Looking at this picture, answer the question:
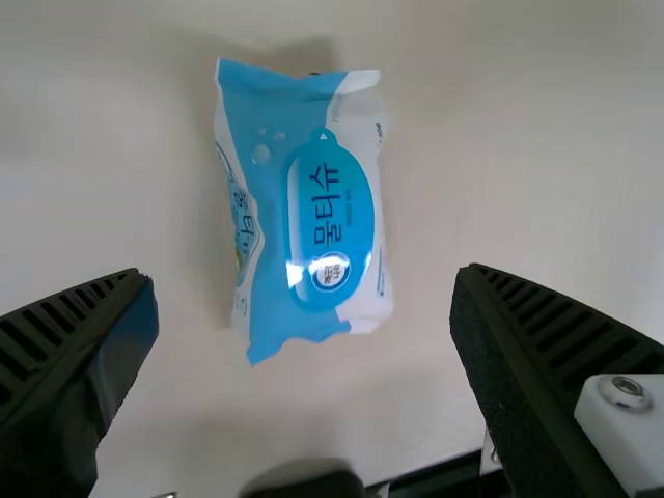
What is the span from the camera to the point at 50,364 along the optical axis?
75mm

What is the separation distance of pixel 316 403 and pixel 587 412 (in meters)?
0.219

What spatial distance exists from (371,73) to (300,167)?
6.7 centimetres

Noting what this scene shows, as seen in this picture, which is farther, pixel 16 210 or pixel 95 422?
pixel 16 210

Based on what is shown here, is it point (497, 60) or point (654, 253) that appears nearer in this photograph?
point (497, 60)

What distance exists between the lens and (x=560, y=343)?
0.262ft

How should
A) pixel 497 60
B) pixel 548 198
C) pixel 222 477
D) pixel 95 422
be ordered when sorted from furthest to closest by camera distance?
1. pixel 548 198
2. pixel 497 60
3. pixel 222 477
4. pixel 95 422

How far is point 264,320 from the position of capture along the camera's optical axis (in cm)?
19.3

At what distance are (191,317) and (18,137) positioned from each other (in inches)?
4.55

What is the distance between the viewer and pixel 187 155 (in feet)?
0.671

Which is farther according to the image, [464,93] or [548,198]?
[548,198]

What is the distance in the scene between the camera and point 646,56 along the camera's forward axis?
12.78 inches

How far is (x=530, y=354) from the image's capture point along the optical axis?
7.9 centimetres

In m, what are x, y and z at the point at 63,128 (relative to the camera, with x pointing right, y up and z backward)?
(-0.122, 0.052, -0.182)

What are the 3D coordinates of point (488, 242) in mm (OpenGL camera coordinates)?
(114, 0, -295)

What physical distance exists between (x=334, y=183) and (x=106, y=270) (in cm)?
12.2

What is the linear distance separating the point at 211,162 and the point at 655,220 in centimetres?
39.5

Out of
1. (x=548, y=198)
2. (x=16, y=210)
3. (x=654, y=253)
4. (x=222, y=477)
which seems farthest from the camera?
(x=654, y=253)

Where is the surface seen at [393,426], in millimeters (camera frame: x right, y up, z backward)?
(45, -133, -291)

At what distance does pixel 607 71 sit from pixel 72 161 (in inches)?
14.53

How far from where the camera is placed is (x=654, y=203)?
364 millimetres

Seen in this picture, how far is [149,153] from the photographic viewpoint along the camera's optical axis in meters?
0.198

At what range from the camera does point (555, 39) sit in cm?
28.5
